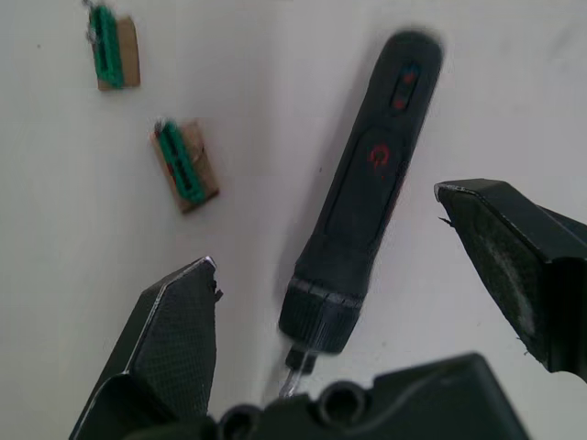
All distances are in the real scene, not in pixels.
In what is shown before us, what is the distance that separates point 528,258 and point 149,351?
7.2cm

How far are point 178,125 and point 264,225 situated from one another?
0.072 m

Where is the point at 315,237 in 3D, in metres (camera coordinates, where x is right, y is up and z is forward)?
(0.011, -0.010, 0.172)

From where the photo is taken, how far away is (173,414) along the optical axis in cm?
6.5

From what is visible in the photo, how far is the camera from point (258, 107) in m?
0.201

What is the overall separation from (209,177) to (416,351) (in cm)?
14.1

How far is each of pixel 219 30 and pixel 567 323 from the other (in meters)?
0.209

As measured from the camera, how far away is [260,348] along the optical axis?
0.190m

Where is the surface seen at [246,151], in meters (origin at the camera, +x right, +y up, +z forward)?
(-0.026, 0.036, 0.198)

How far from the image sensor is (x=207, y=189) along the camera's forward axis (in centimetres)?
19.2

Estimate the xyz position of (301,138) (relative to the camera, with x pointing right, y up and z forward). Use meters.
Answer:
(0.004, 0.044, 0.202)

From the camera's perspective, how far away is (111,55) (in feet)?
0.624

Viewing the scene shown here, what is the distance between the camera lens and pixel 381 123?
17.6cm

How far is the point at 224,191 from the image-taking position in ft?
0.638

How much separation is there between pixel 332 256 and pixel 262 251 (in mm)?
45

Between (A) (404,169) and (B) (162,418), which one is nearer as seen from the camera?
(B) (162,418)

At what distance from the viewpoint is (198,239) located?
0.628 ft

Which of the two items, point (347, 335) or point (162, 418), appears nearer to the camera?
point (162, 418)

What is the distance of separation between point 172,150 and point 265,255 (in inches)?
2.90

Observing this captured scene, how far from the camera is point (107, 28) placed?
0.613 ft

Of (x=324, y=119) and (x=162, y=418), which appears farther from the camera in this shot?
(x=324, y=119)
